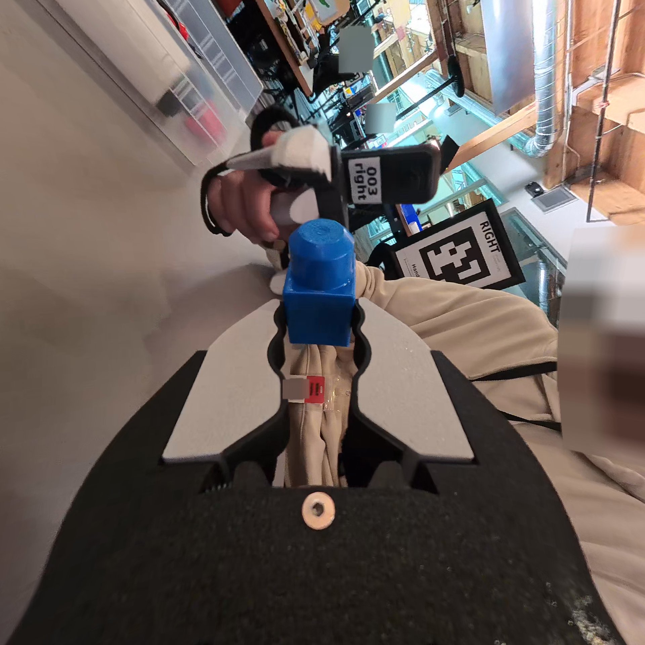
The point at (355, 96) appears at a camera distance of 332.6 centimetres.
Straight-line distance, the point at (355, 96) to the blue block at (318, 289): 425.6 centimetres.
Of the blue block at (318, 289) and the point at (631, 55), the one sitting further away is the point at (631, 55).
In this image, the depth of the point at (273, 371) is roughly 8.4 centimetres.
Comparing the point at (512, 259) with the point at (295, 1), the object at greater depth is the point at (295, 1).
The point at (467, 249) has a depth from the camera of 78.0 centimetres.
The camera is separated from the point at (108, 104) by 29.7 centimetres.
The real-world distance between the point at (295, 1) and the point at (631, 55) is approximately 348.6 centimetres.
